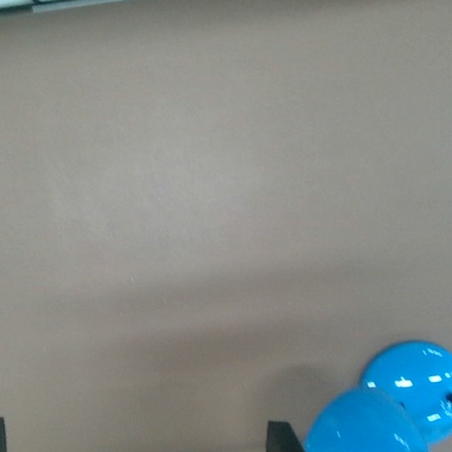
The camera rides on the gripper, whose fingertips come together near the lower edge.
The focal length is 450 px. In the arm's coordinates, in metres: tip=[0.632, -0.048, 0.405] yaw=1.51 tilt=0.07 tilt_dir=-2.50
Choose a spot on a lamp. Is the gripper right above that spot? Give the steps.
Lamp: pixel (397, 439)
Where the gripper would land: (173, 295)
Gap right in the image ≈ 0.180 m
Gap up in the image ≈ -0.086 m
Image right, in the arm's axes = (cos(yaw), sin(yaw)) = (cos(1.51), sin(1.51)) = (0.061, 0.998)
Image up, in the arm's axes = (-sin(yaw), cos(yaw)) = (-0.998, 0.061)
Move = gap right × image right + gap up × image up = 0.180 × (0.061, 0.998) + (-0.086) × (-0.998, 0.061) = (0.097, 0.174) m
Target = tip + move = (0.632, -0.048) + (0.097, 0.174) = (0.729, 0.126) m
Distance to move = √(0.097² + 0.174²) = 0.199 m
Lined up (within 0.02 m)? 0.199 ≥ 0.02, so no
